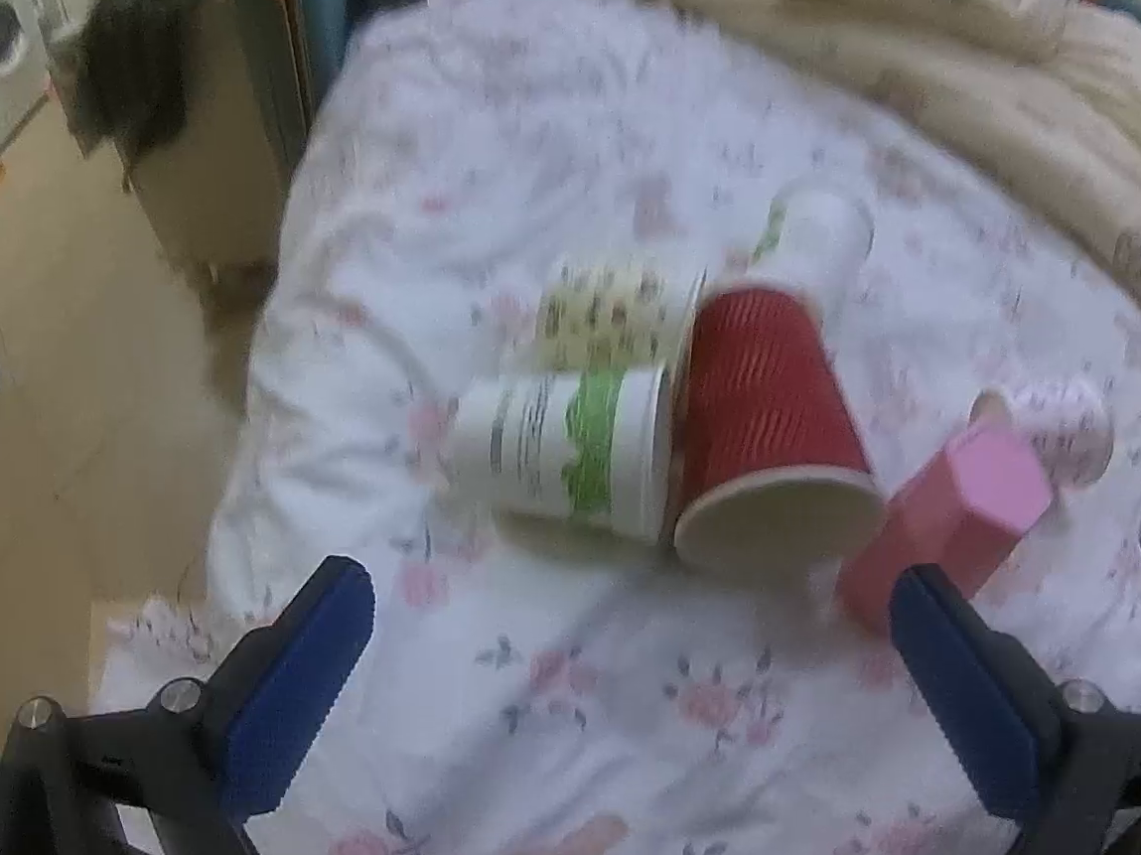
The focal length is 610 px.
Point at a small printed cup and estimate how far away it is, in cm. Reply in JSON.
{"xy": [578, 445], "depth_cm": 22.2}
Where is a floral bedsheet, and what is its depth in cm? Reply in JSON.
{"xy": [584, 759], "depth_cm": 20.1}
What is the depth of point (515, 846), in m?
0.171
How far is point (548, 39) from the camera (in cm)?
54.4
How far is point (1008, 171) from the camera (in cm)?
47.7
